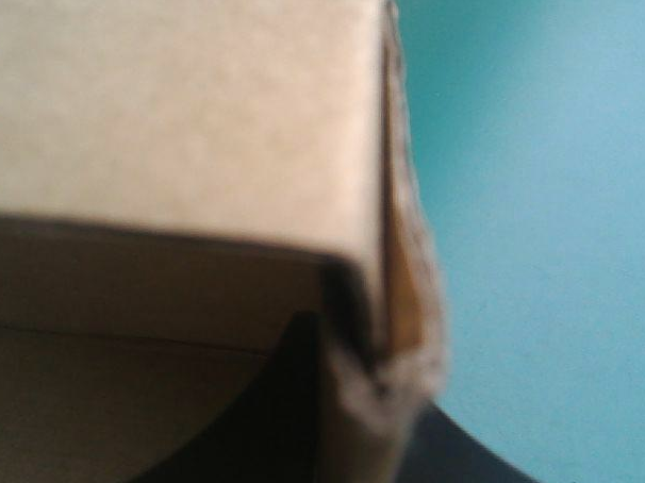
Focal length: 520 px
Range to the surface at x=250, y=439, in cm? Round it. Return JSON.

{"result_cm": 7}

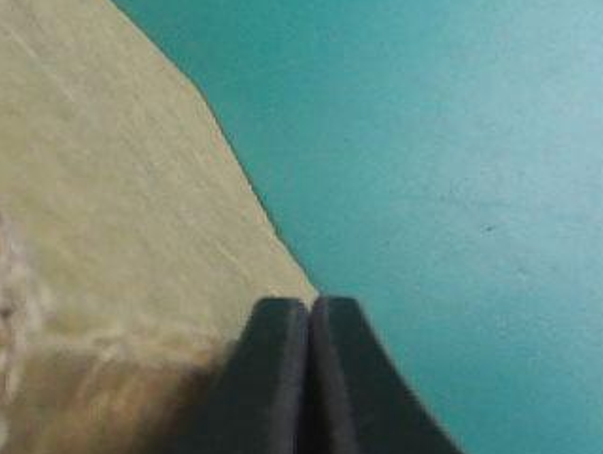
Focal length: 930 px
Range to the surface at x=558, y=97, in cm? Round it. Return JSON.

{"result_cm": 25}

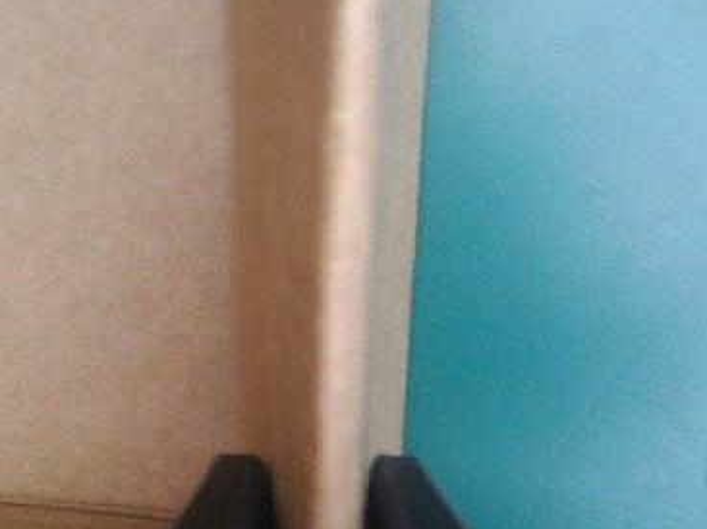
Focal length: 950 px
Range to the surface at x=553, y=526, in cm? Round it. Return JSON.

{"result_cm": 19}

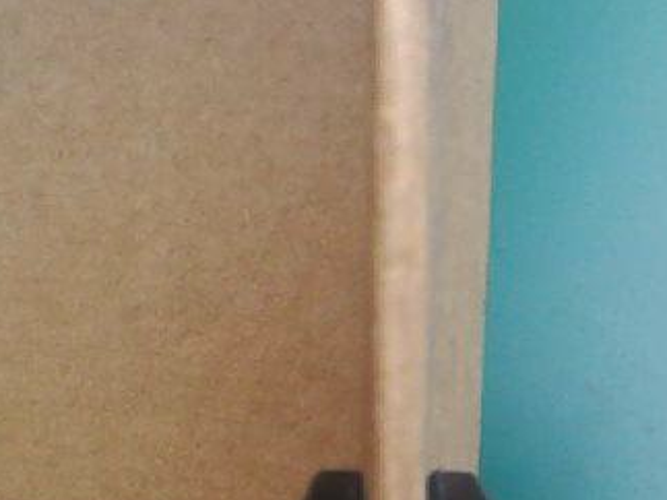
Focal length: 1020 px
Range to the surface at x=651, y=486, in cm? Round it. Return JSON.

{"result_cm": 41}

